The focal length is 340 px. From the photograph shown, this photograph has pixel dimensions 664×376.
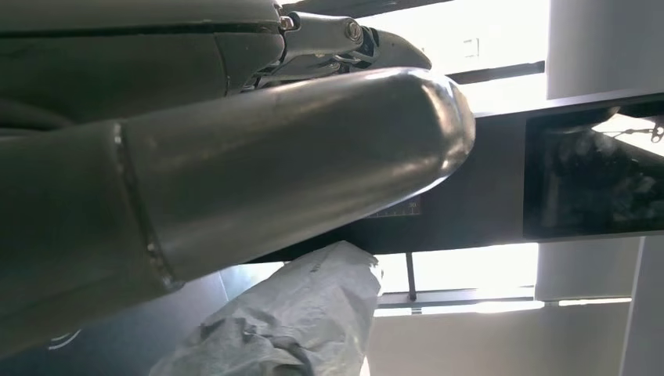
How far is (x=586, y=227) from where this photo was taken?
34.2cm

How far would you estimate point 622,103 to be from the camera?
0.300 m

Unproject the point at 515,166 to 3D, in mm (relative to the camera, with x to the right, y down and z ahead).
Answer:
(180, -24, 333)

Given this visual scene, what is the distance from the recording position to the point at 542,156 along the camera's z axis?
326 millimetres

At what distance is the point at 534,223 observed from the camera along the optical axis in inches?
13.75

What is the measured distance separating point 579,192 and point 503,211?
0.236 ft

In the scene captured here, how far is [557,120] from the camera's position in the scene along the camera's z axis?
0.313 m

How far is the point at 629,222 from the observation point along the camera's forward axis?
33.4 cm

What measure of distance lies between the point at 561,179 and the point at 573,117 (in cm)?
6.0

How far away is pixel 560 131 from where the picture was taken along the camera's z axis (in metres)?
0.316

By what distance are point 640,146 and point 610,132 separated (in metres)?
0.031

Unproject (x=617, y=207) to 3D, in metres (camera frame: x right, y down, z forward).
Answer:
(0.280, 0.017, 0.330)

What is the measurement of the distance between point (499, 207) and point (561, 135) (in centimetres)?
8.8

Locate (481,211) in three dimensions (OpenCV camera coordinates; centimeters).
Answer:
(15.5, 2.2, 35.5)

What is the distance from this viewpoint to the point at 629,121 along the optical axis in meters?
0.304

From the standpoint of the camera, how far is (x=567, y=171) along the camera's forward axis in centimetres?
32.7
